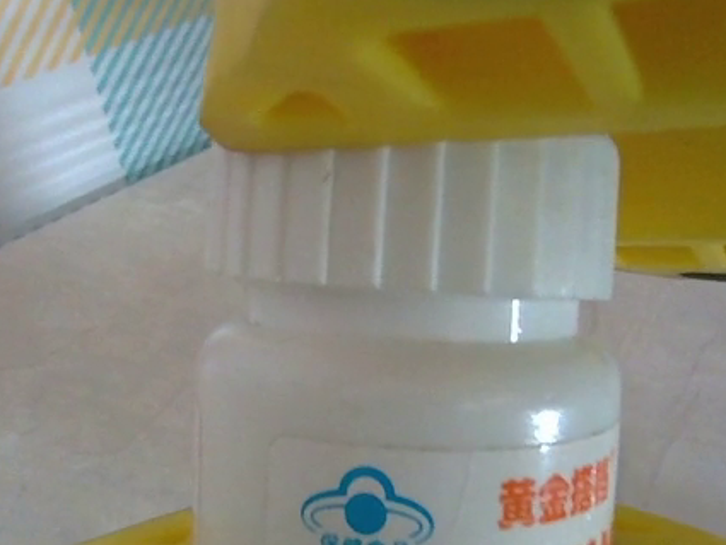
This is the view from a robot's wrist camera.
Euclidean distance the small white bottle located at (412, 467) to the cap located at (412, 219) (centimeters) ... 2
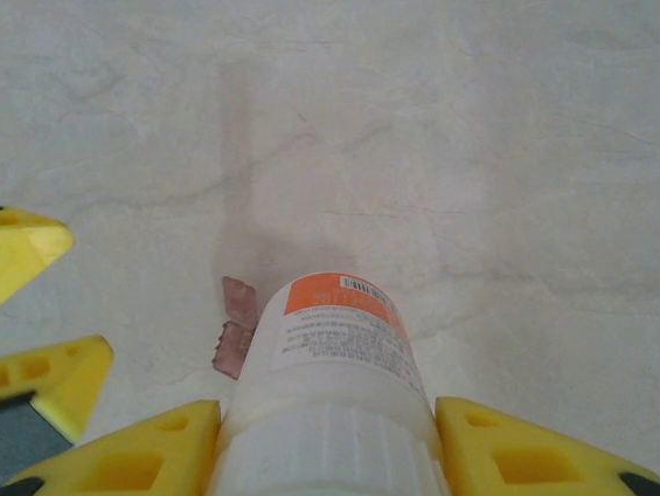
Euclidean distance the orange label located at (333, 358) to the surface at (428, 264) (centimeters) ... 24
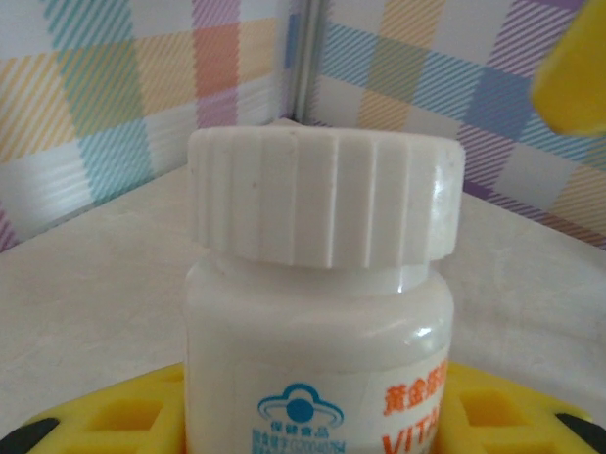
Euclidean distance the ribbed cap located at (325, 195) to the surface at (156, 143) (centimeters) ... 50
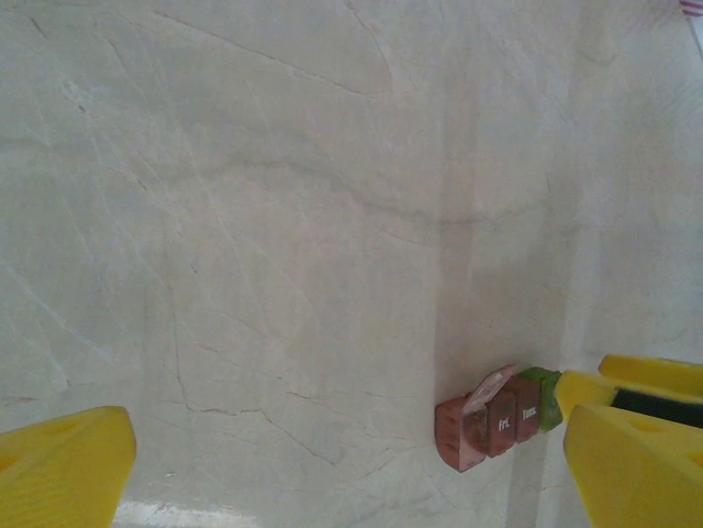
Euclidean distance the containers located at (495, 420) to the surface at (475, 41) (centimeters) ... 24
